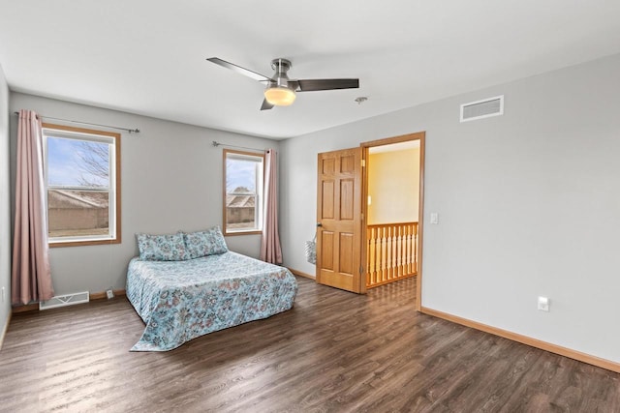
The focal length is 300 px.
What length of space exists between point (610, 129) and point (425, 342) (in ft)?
7.85

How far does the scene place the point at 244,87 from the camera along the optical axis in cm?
317

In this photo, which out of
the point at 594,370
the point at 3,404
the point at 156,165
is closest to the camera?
the point at 3,404

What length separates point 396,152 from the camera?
6.16 meters

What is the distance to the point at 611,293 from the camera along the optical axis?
2424 mm

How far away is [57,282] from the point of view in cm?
369

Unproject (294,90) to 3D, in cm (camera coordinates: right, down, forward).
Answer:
(-13, -97, 249)

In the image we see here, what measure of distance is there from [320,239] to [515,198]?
2.78 meters

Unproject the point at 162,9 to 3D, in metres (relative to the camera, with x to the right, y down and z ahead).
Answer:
(-0.95, -1.27, 1.91)

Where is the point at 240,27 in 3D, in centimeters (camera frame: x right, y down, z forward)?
(-49, -127, 210)

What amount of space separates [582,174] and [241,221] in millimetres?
4638

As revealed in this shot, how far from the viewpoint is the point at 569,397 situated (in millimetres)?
2061

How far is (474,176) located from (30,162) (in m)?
4.95

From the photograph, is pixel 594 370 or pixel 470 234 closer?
pixel 594 370

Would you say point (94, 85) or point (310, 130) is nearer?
point (94, 85)

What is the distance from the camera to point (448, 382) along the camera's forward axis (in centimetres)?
220

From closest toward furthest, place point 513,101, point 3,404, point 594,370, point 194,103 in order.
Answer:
point 3,404 → point 594,370 → point 513,101 → point 194,103

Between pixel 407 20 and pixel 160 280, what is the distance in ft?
10.5

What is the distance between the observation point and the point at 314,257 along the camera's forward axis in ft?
16.6

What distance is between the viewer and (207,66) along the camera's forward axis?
2695 mm

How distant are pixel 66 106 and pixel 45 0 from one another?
2305 millimetres

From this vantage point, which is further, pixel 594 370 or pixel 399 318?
pixel 399 318

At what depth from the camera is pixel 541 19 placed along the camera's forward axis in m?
1.97
